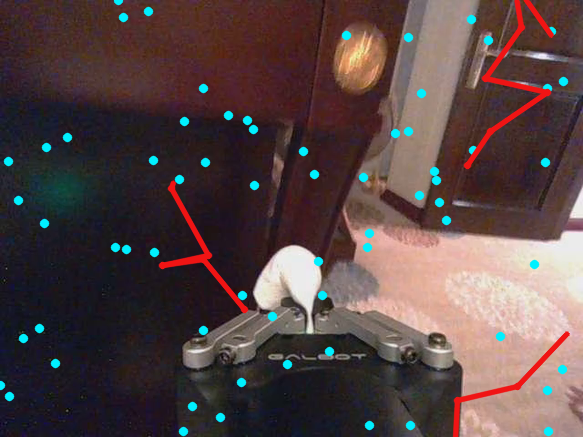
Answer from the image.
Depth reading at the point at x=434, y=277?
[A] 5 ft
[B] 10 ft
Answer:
[A] 5 ft
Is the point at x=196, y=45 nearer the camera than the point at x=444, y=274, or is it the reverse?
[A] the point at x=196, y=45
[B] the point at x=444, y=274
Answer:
[A] the point at x=196, y=45
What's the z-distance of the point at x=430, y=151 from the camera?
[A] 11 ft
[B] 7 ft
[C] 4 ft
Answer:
[B] 7 ft
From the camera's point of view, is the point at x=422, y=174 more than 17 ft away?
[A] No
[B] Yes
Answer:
[A] No
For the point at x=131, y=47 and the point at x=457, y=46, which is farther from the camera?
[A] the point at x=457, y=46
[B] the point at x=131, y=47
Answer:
[A] the point at x=457, y=46
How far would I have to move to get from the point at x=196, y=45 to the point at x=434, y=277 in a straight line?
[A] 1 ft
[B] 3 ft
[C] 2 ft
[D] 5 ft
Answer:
[D] 5 ft
